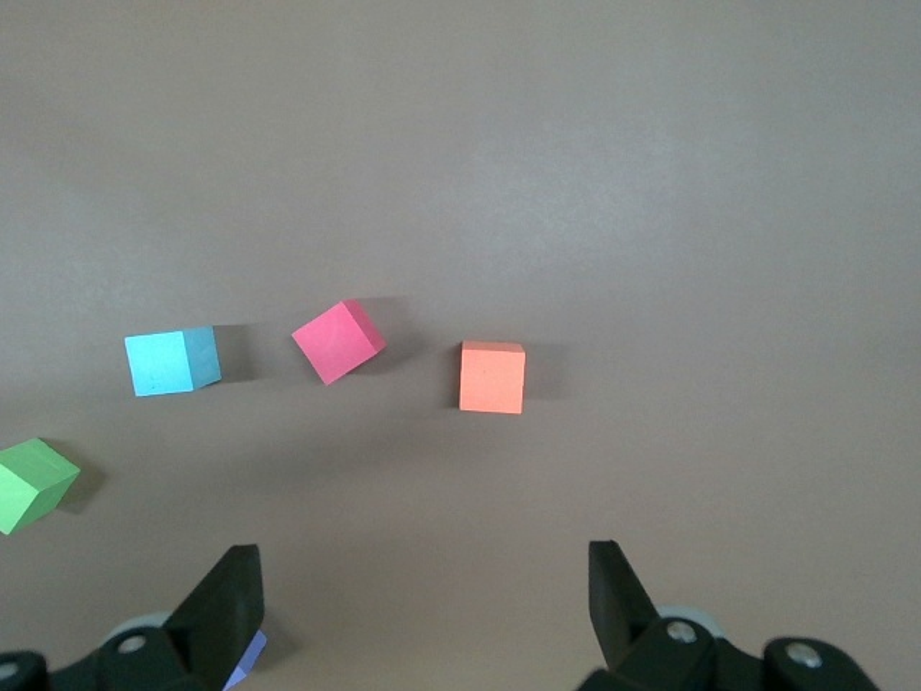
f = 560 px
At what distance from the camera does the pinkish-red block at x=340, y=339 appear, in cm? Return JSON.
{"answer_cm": 52.1}
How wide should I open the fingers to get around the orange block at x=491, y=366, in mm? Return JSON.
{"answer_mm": 58}
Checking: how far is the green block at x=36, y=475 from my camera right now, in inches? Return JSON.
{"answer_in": 22.3}
